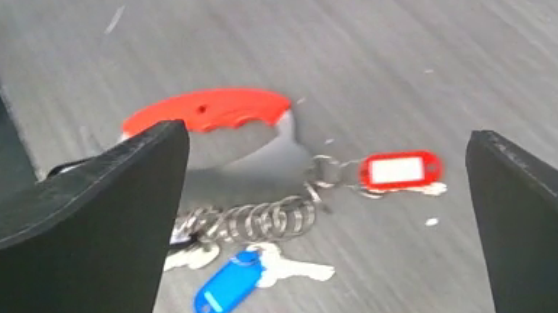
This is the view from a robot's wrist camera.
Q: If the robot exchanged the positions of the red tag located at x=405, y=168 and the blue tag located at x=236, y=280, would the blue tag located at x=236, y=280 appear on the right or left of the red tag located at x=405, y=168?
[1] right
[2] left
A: [1]
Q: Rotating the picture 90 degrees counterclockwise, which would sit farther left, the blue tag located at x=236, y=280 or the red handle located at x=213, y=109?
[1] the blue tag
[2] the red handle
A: [2]
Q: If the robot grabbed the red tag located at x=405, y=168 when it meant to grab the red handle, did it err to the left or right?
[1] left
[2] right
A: [2]
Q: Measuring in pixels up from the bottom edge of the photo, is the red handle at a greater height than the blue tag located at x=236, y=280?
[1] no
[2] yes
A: [2]
